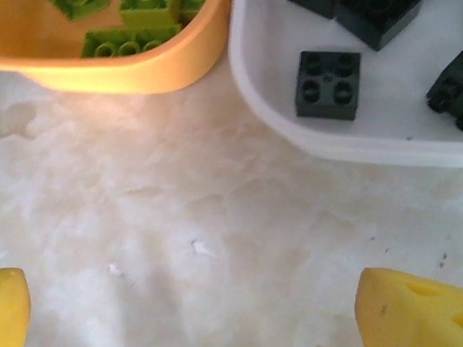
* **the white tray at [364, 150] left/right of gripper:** Right
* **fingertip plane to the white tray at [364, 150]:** 7.6 centimeters
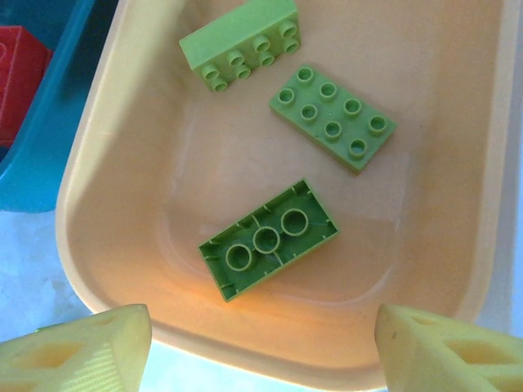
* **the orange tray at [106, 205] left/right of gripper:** Left
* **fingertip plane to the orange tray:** 6.7 centimeters
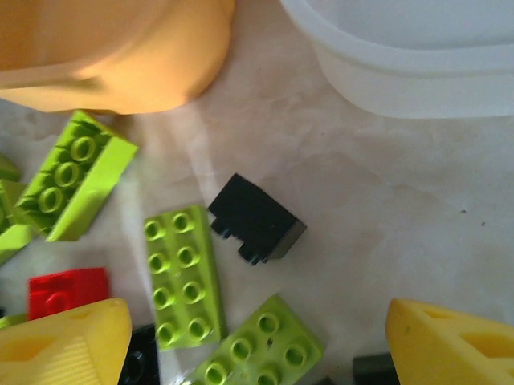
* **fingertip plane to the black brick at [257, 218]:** 3.5 centimeters
